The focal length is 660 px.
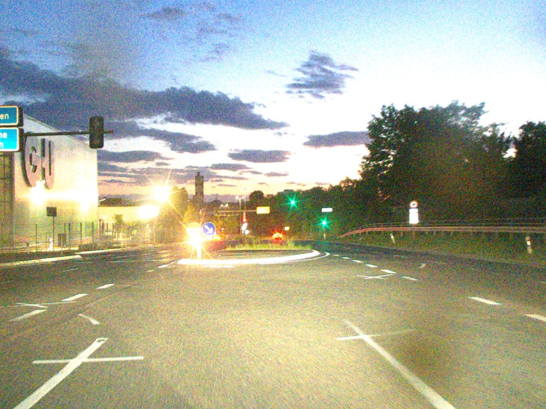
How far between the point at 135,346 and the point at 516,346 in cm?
501

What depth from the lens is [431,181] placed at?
205 feet

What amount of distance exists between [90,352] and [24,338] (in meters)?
1.44

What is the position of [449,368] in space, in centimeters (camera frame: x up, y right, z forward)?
(-174, 195, 734)

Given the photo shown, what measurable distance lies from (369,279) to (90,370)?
13293 mm

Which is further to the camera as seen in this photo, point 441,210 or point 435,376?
point 441,210

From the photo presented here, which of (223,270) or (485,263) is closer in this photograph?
(223,270)

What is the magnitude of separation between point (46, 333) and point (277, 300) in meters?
5.69

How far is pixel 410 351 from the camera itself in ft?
27.7

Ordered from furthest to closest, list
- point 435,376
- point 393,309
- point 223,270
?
point 223,270
point 393,309
point 435,376

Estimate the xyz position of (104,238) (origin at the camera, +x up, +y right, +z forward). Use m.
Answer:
(-3.10, -16.06, 61.91)

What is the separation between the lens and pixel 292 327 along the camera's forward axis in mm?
10197

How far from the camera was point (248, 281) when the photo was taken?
18936mm

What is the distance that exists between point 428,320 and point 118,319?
17.0ft

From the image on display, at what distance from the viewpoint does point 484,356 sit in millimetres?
7944

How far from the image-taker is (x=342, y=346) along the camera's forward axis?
8610mm

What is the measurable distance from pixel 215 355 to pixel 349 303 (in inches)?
243

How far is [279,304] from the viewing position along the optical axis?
13.3m

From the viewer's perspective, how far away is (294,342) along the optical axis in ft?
29.4

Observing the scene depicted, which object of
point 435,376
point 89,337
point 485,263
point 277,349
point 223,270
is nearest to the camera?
point 435,376

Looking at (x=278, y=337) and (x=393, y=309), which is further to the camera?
(x=393, y=309)

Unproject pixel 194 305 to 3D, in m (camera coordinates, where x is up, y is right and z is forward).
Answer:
(-1.92, -1.56, 13.01)

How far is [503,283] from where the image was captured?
18.7m
